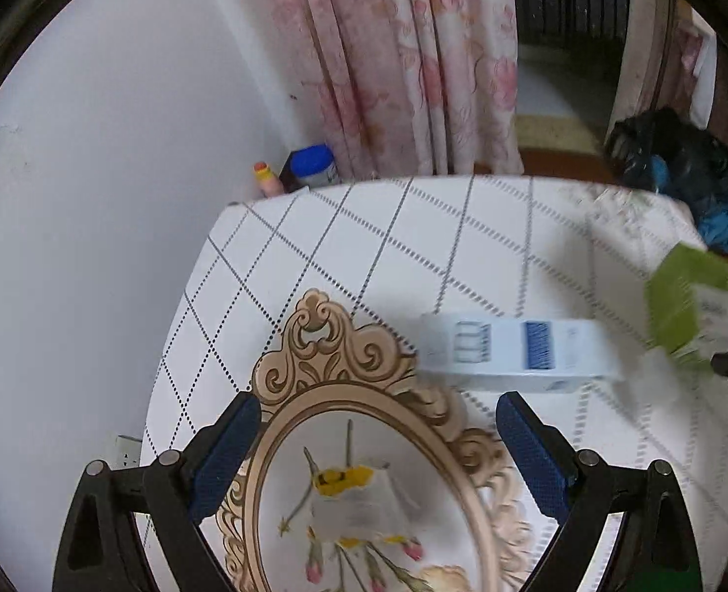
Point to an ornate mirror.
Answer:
(355, 466)

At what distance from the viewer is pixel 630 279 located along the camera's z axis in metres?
0.170

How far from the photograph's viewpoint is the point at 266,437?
0.623 ft

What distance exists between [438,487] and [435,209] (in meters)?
0.216

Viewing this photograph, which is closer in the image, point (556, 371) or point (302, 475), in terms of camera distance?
point (556, 371)

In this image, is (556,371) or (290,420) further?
(290,420)

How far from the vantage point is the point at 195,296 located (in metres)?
0.283

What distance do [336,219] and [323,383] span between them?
0.153 metres

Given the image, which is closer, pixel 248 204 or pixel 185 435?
pixel 185 435

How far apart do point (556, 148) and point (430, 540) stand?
1.253m

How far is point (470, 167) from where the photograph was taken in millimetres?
874

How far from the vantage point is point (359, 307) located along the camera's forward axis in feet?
0.734

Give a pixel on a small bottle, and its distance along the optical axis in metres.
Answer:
(264,175), 0.811 metres

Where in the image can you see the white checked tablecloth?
[424, 249]

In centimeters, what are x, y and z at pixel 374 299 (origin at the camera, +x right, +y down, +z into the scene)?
(0.7, 0.2, 22.4)

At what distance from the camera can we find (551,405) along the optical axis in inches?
5.95

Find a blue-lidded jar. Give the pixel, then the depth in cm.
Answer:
(313,165), 83.0 cm

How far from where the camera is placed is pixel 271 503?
0.163 m

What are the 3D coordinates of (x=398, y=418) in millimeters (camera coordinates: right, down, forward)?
(21, 76, 176)

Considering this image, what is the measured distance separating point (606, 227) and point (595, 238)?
2.3cm

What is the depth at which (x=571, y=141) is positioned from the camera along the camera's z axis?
892 millimetres
